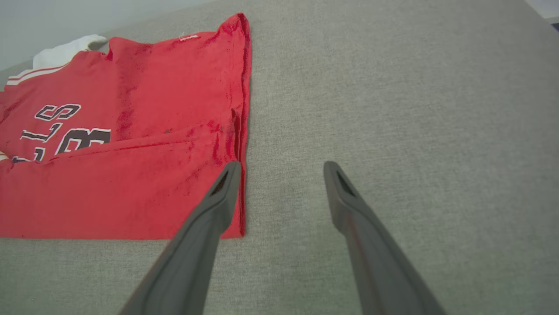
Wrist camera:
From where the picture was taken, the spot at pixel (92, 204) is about 8 inches away.
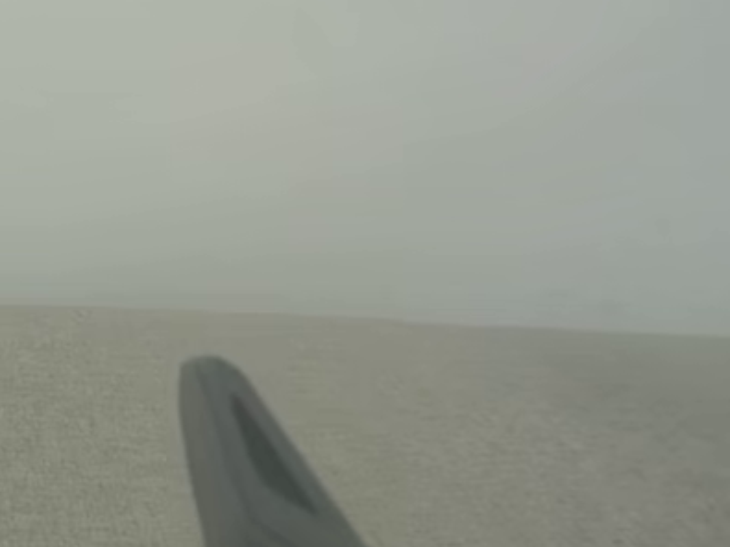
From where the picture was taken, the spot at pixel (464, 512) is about 15 inches away.
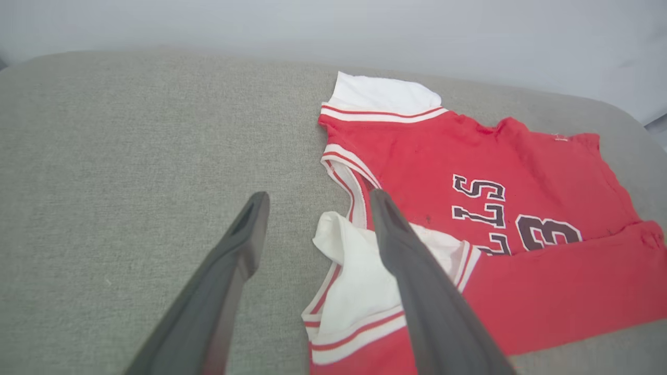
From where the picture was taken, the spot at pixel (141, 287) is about 7 inches away.
